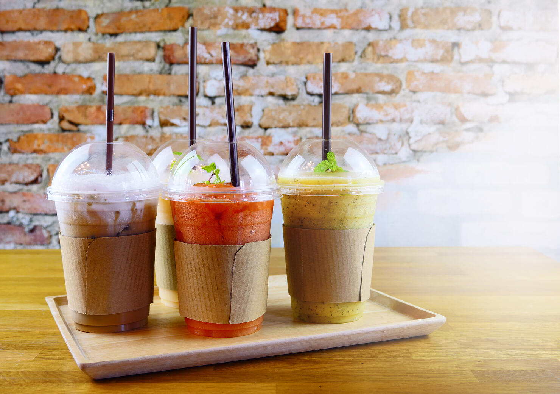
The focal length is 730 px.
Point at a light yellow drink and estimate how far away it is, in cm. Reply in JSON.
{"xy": [330, 209], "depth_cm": 64.8}
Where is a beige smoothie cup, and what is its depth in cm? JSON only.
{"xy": [107, 234], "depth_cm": 62.3}
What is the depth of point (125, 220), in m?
0.627
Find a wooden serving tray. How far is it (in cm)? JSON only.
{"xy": [207, 351], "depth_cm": 57.3}
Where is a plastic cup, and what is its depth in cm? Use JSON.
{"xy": [221, 208], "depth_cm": 60.8}
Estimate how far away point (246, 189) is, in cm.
61.8
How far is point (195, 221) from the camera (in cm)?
61.6
